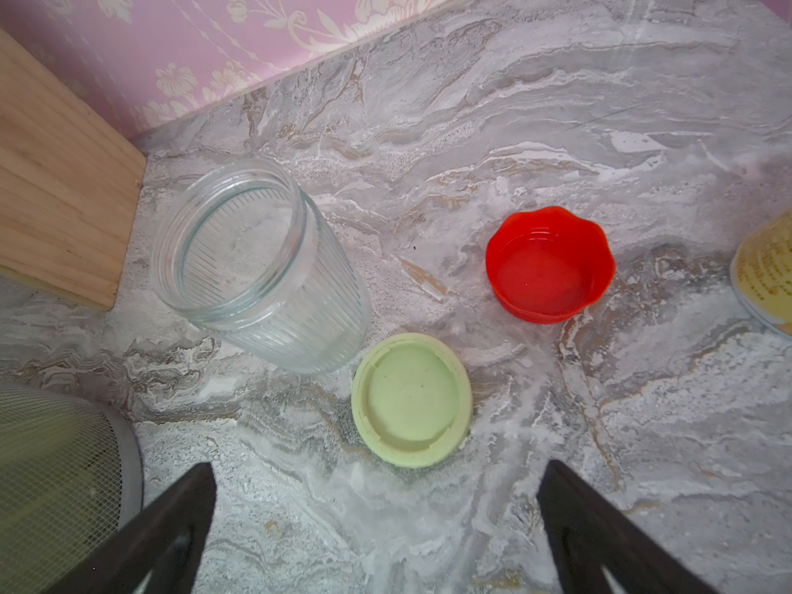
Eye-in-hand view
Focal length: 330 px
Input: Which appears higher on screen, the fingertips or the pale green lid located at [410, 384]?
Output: the pale green lid located at [410, 384]
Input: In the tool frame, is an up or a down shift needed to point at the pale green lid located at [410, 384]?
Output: down
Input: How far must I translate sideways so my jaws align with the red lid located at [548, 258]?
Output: 12.2 centimeters right
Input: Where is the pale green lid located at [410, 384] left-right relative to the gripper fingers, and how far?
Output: 2.4 centimeters right
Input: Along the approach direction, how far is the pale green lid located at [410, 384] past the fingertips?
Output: 11.4 centimeters
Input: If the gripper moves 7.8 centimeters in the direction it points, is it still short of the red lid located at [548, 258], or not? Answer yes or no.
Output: yes
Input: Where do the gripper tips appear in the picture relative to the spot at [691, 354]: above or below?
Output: below
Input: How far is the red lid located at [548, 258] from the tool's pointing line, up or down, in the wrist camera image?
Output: 0.2 centimeters up
